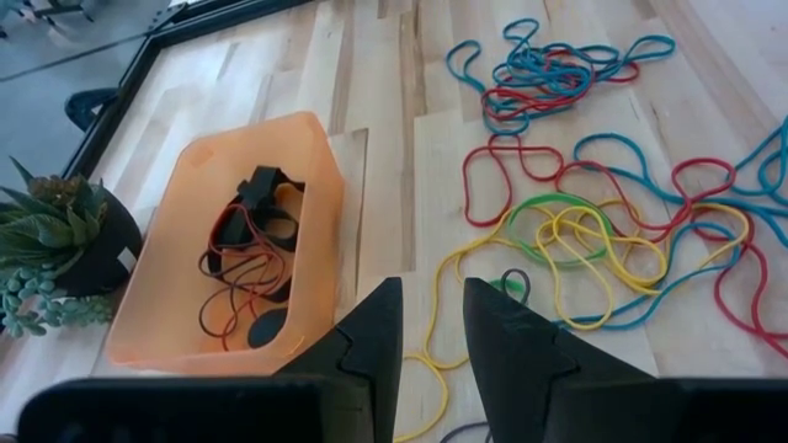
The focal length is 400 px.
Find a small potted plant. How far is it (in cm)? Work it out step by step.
Position in the image: (69, 231)
Endpoints: (70, 179), (70, 324)
Apparent size = 324 − 179 = 145 px
True size ≈ 11.7 cm
Distance = focal length × true size / apparent size = 400 × 11.7 / 145 = 32.3 cm
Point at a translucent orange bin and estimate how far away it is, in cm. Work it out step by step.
Position in the image: (156, 340)
Endpoints: (148, 234), (337, 251)
Apparent size = √((337 − 148)² + (251 − 234)²) = 190 px
True size ≈ 13.6 cm
Distance = focal length × true size / apparent size = 400 × 13.6 / 190 = 28.6 cm
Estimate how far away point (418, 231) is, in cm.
29.8
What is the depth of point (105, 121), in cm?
51.0
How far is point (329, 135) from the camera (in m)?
0.386
